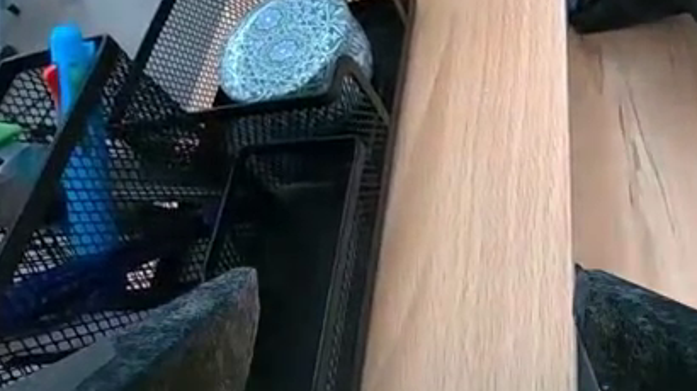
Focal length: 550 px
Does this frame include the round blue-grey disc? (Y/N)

Y

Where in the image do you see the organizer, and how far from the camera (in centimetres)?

296,272, 20.3 centimeters

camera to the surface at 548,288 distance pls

The camera is 17.5 centimeters from the surface at 548,288.

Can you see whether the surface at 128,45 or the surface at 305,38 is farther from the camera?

The surface at 128,45 is further away.

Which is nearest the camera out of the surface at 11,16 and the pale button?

I can't see the pale button here.

